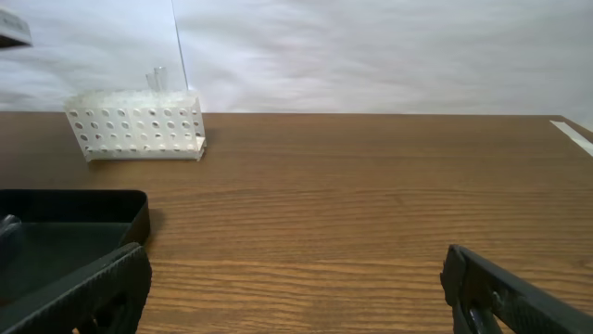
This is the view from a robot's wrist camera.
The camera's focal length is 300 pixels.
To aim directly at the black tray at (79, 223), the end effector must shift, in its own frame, down.
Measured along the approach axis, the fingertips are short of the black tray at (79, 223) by 0.200m.
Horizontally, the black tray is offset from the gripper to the left.
